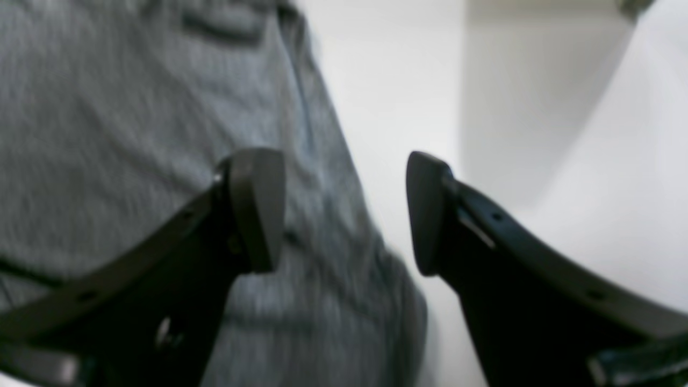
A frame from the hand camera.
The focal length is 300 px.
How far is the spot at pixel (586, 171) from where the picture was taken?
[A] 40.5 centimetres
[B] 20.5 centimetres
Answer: B
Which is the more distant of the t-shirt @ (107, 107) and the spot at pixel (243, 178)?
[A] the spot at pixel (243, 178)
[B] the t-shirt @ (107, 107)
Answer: B
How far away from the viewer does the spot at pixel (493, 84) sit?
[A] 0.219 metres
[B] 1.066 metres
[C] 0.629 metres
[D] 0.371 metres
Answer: A
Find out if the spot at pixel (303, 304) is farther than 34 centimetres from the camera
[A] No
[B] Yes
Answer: A
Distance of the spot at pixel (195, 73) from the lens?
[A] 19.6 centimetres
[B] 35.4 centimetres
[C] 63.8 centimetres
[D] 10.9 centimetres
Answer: A
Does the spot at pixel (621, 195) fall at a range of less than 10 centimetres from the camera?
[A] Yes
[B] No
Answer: B
